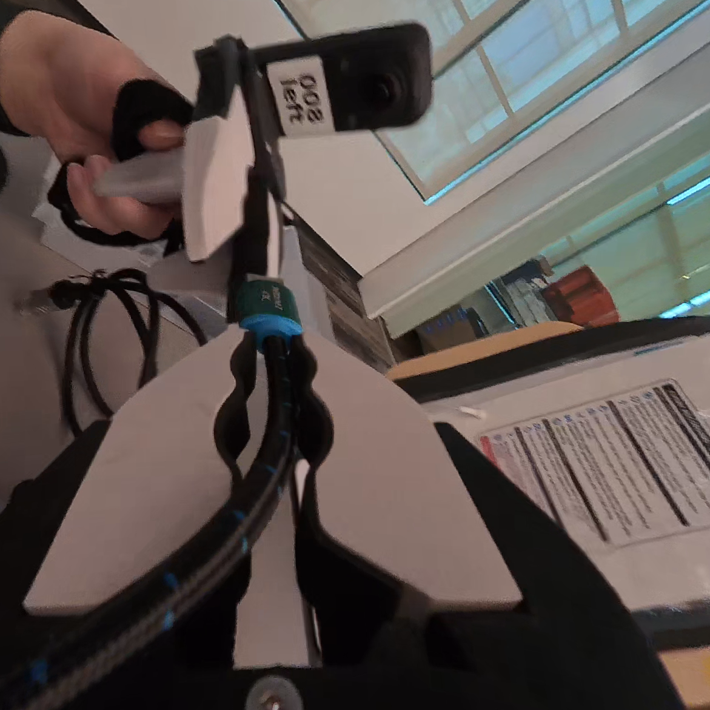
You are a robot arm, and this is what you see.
please estimate depth for the point at (141, 499)
[inches] Number only.
=> 2.9
quick q: the point at (632, 74) farther from cam than the point at (323, 448)? Return a boolean.
=> True
Who is nearer to the camera, the point at (552, 494) or the point at (365, 548)?
=> point at (365, 548)
how far away is the point at (433, 118) from the point at (20, 515)
[inches] Number only.
=> 139.0
The point at (433, 118) — depth in inches? Number only.
=> 127.1
